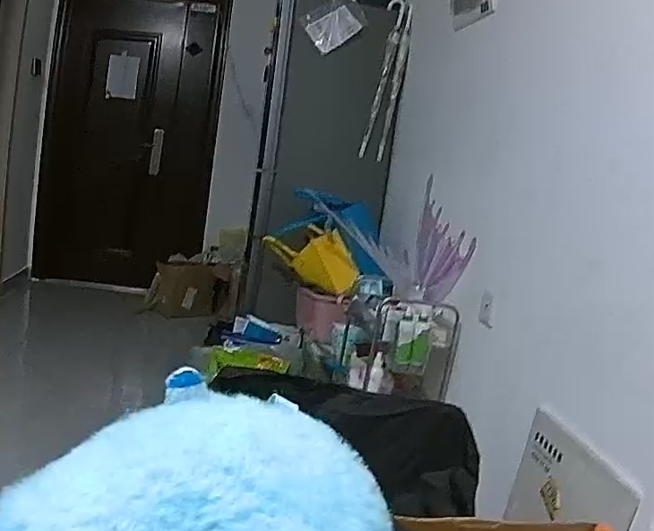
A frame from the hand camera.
Operator: Camera distance of the point at <174, 288>?
(a) 7.7 ft (b) 13.0 ft
Robot: (b) 13.0 ft
Operator: whether the point at <31, 514> is farther from the viewer than the point at <641, 381>
(a) No (b) Yes
Robot: (a) No
Operator: Work out how far the point at <148, 91> is from the point at <641, 381>.
(a) 18.4 ft (b) 12.9 ft
Robot: (b) 12.9 ft
Operator: What is the true 3D distance from the point at <178, 123> to the point at <440, 137>?
(a) 8.4 ft (b) 2.1 ft (c) 4.2 ft (d) 16.7 ft
Robot: (a) 8.4 ft
Operator: Work out how far the point at <440, 137> is from the camera's viewpoint.
(a) 7.6 ft (b) 4.9 ft
Robot: (a) 7.6 ft
